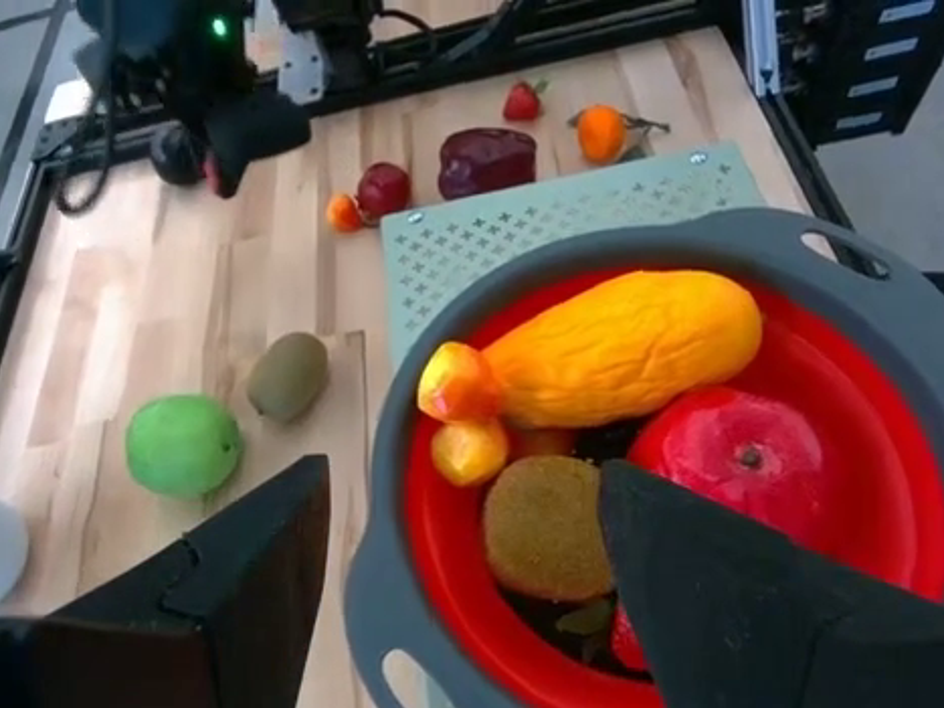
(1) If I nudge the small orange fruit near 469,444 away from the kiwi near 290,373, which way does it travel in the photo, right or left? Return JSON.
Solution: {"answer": "right"}
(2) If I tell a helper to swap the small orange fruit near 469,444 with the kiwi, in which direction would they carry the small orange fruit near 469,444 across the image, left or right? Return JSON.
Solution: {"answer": "left"}
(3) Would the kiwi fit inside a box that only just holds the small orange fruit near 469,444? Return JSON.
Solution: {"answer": "no"}
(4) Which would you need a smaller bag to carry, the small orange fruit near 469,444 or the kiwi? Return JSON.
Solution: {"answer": "the small orange fruit"}
